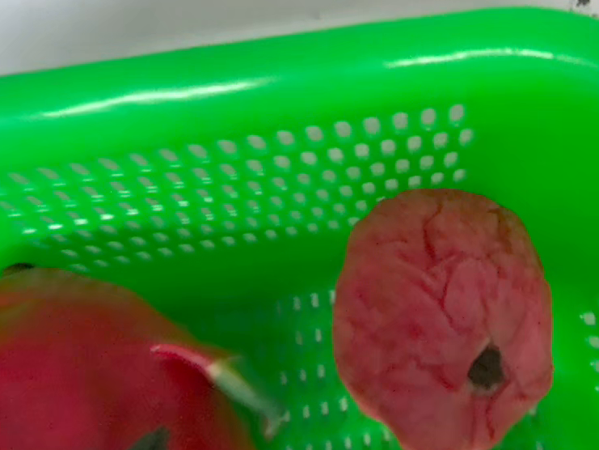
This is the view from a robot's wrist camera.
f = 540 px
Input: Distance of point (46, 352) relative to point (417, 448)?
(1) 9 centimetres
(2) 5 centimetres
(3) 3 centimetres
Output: (1) 9 centimetres
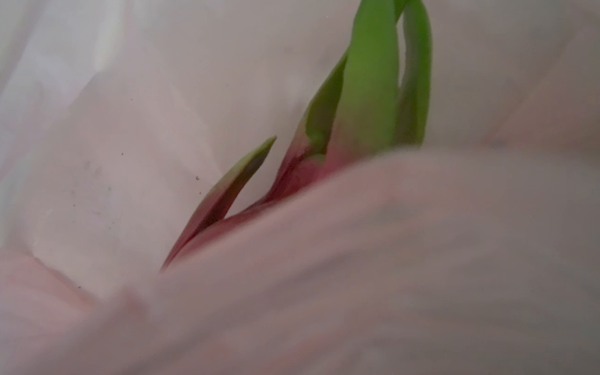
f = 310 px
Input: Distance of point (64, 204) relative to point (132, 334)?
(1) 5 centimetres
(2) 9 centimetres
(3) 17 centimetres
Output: (2) 9 centimetres
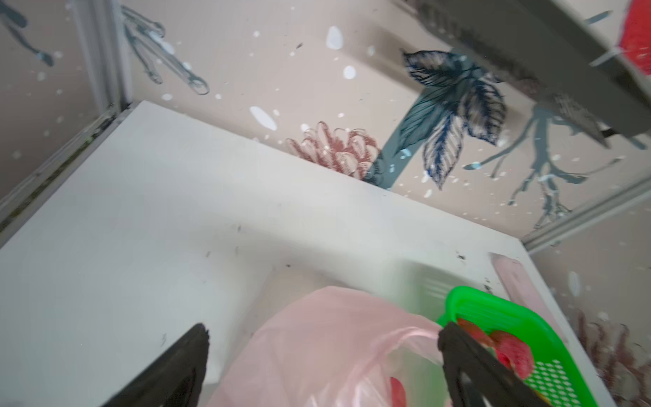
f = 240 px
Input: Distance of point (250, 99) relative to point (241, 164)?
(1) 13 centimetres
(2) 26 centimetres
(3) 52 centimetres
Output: (1) 13 centimetres
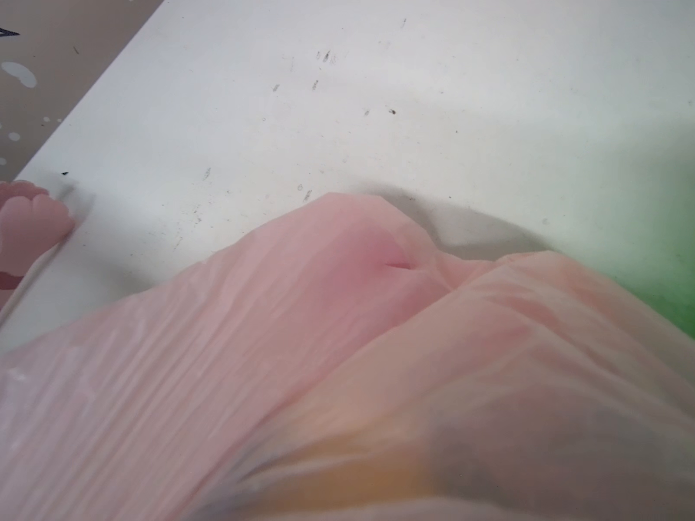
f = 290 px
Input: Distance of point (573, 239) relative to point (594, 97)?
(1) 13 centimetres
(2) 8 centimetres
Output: (1) 13 centimetres
